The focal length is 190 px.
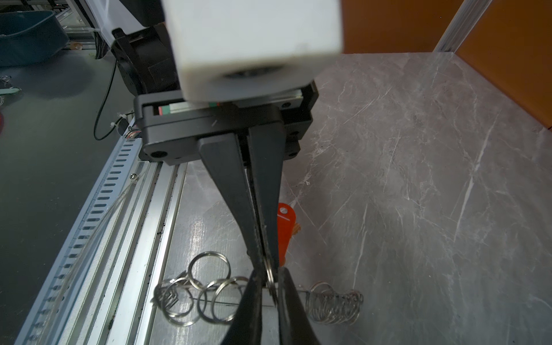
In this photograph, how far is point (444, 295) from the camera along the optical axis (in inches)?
8.90

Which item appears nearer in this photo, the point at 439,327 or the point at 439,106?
the point at 439,327

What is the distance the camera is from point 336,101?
16.97 inches

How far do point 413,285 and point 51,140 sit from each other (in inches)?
23.92

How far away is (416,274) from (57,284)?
0.43m

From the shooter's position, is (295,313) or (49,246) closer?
(295,313)

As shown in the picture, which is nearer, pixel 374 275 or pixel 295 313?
pixel 295 313

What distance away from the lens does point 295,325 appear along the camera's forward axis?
0.201 ft

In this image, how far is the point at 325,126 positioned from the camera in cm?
38.4

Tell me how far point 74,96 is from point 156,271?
0.43m

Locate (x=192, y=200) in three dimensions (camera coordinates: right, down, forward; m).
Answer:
(-0.115, 0.049, 0.291)

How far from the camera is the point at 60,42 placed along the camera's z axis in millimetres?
516

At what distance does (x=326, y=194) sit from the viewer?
299 mm

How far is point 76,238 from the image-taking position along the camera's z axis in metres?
0.26

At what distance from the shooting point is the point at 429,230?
26.9 centimetres

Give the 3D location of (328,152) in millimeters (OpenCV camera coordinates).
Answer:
(106, -22, 347)

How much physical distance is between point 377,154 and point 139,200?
0.40 meters
